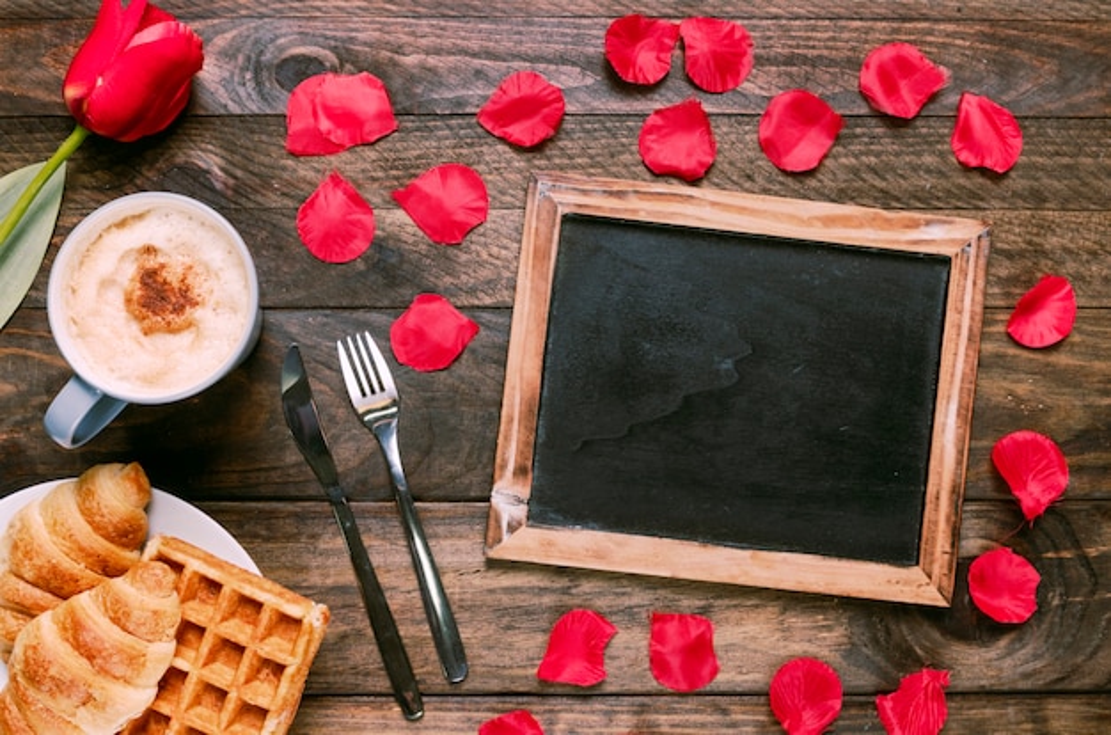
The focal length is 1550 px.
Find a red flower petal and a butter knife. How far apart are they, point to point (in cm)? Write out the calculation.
Red flower petal: at (338, 114), depth ≈ 75.3 cm
Butter knife: at (350, 529), depth ≈ 74.7 cm
Difference in the image plane ≈ 20.1 cm
Depth difference = 75.3 − 74.7 = 0.6 cm
Straight-line distance = √(difference in the image plane² + depth difference²) = √(20.1² + 0.6²) = 20.1 cm
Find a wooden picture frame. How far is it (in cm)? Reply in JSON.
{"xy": [739, 387], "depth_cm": 75.3}
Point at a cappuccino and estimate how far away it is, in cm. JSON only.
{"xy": [157, 302], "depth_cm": 68.8}
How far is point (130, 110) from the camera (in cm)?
72.4
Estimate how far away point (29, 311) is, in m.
0.757
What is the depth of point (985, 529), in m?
0.761
